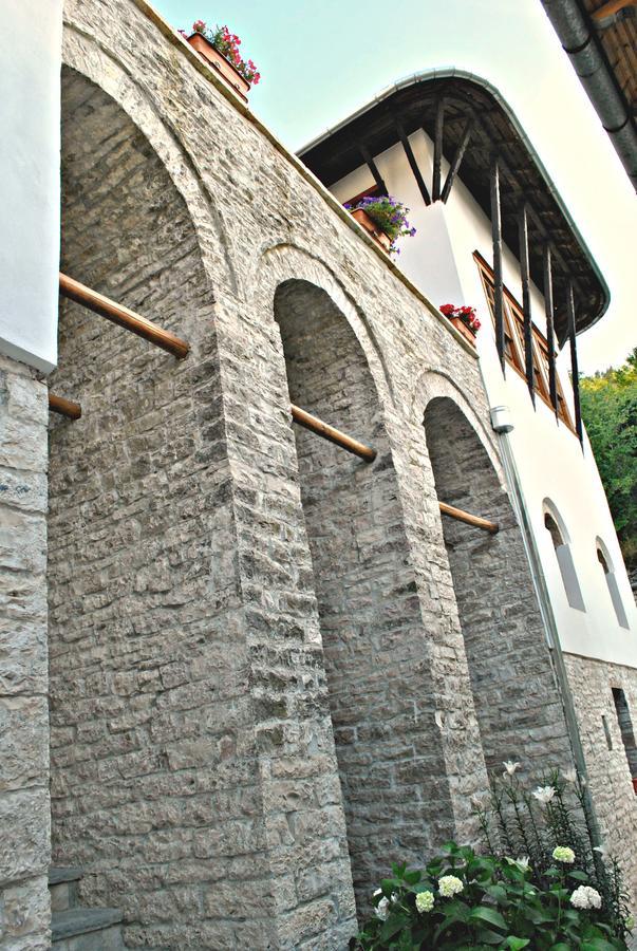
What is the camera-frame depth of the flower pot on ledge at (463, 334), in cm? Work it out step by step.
Edge pixels: (451, 317), (475, 344)
True size across the view ≈ 39.3 cm
Apparent size = sqrt((475 - 451)^2 + (344 - 317)^2) = 36 px
Focal length ≈ 800 px
Depth = focal length * true size / apparent size = 800 * 39.3 / 36 = 873.3 cm
